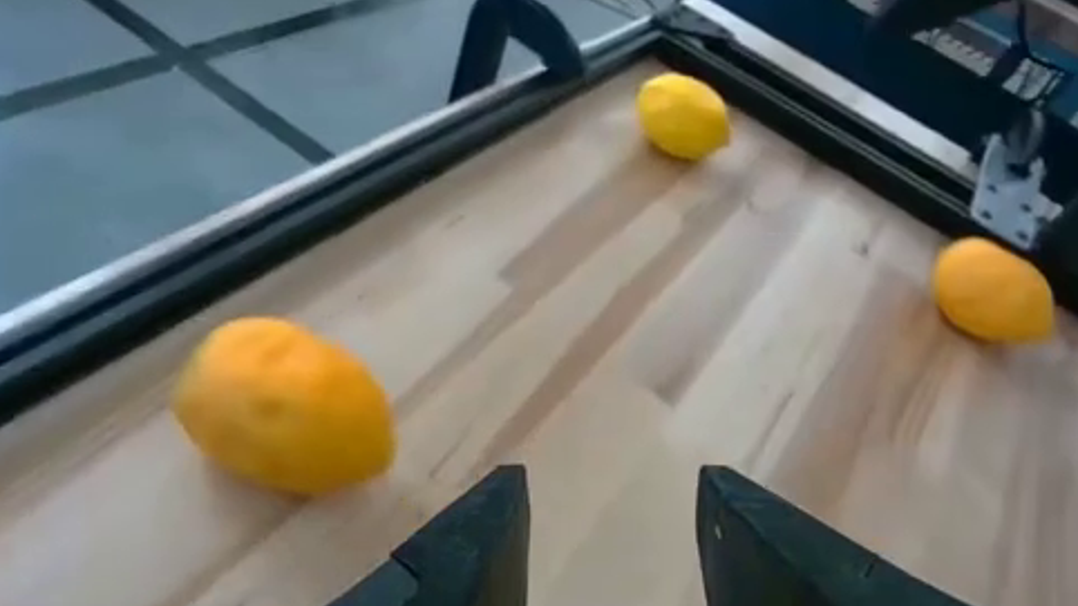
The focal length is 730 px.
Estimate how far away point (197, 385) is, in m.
0.237
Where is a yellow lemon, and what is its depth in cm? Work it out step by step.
Pixel: (681, 106)
Edge pixels: (640, 117), (727, 117)
Apparent span = 727 - 640 = 87 px
Actual span ≈ 5.9 cm
Distance = focal length · actual span / apparent span = 730 · 5.9 / 87 = 49.5 cm
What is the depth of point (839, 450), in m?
0.370
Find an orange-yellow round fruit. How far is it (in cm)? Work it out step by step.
Pixel: (278, 401)
Edge pixels: (191, 361), (391, 461)
Apparent span = √((391 - 191)² + (461 - 361)²) = 224 px
Actual span ≈ 7.5 cm
Distance = focal length · actual span / apparent span = 730 · 7.5 / 224 = 24.4 cm
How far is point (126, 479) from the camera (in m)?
0.252
